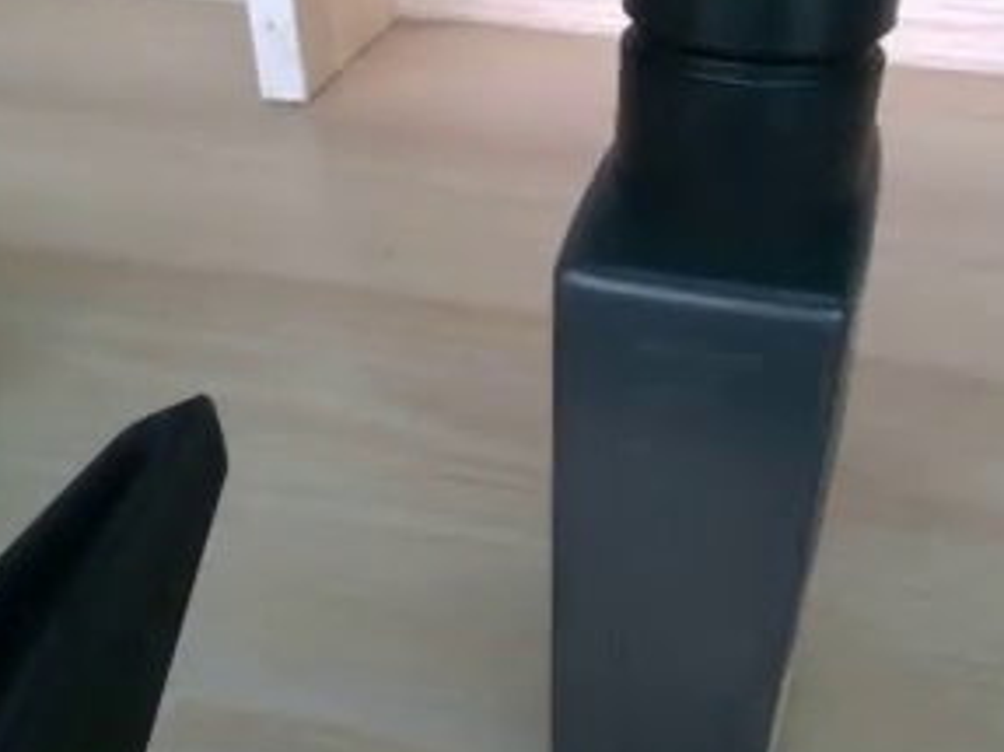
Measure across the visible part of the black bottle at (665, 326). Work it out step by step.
Actual size ≈ 3.1 cm
Opposite edges: (558, 308), (847, 357)
Size in the image = √((847 - 558)² + (357 - 308)²) = 293 px
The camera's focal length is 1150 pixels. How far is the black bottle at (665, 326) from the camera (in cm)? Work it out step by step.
Distance = focal length × actual size / size in the image = 1150 × 3.1 / 293 = 12.2 cm
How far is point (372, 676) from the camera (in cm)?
20.9
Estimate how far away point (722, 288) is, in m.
0.117
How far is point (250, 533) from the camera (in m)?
0.237
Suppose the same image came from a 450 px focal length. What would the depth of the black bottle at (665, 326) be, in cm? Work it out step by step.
Distance = focal length × actual size / size in the image = 450 × 3.1 / 293 = 4.8 cm
